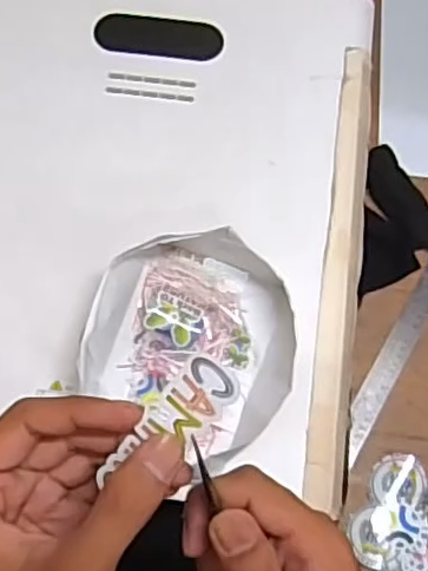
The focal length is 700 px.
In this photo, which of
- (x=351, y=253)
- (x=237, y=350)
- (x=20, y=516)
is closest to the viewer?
(x=20, y=516)

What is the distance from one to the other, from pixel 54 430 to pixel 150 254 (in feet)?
1.119

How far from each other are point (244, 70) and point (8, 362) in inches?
13.63

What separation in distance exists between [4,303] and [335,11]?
417 mm

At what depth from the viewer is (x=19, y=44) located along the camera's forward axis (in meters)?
0.668

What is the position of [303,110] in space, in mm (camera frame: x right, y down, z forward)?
(81, -159, 658)

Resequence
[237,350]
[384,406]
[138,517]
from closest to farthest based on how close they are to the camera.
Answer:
[138,517]
[237,350]
[384,406]

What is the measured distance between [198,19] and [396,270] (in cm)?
34.3

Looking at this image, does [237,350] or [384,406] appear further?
[384,406]

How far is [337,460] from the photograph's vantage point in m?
0.576

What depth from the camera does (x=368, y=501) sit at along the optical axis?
0.716 m

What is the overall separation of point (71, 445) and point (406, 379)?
1.780ft

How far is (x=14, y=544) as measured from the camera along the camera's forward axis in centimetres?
26.0

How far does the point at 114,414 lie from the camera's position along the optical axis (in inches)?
10.46

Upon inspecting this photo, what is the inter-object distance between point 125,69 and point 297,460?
1.286ft

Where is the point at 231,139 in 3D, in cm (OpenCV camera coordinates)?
(1.5, -13.4, 65.9)

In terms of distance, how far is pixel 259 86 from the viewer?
66.4 cm

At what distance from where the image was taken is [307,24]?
2.242 ft

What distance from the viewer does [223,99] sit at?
2.179 feet

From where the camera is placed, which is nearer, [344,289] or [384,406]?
[344,289]

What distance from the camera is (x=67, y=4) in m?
0.684

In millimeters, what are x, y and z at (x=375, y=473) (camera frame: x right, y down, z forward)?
(166, 194, 725)

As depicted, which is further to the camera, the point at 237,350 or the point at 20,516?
the point at 237,350
